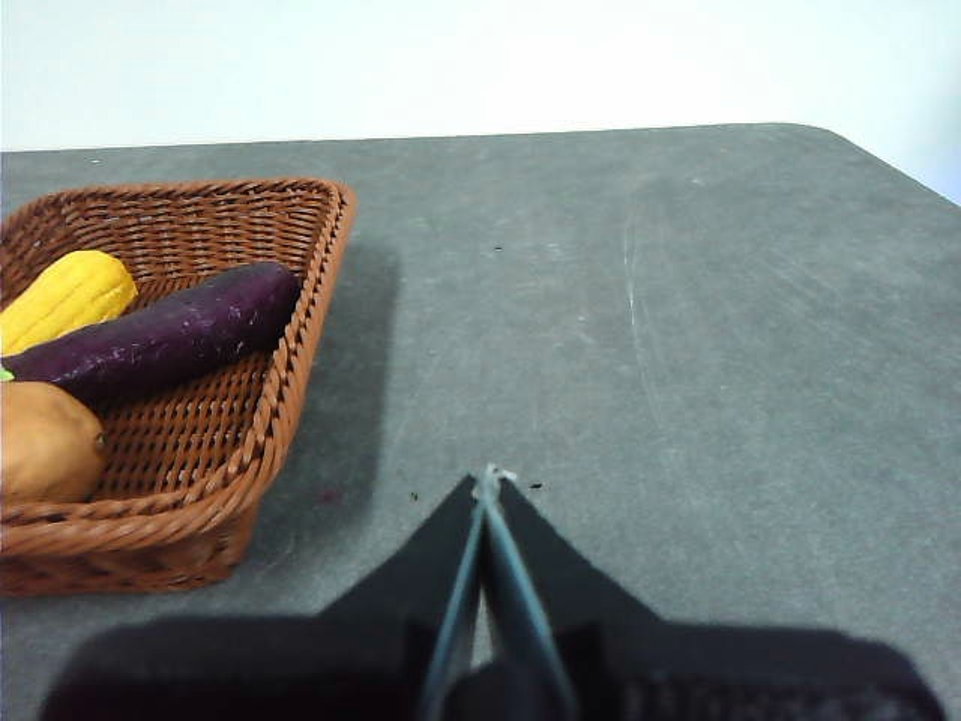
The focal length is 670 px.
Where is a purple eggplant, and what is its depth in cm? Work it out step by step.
Pixel: (204, 326)
Opposite edges: (144, 307), (174, 383)
Span in pixels = sqrt((174 - 144)^2 + (383 - 307)^2) = 82 px
Real span ≈ 3.8 cm
Depth = focal length * real span / span in pixels = 670 * 3.8 / 82 = 31.0 cm
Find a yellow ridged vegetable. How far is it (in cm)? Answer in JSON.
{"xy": [84, 289], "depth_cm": 34.3}
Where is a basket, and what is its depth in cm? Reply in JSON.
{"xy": [198, 449], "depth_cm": 30.4}
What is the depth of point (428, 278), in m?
0.459
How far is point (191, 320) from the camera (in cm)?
31.6
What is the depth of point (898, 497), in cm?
28.9
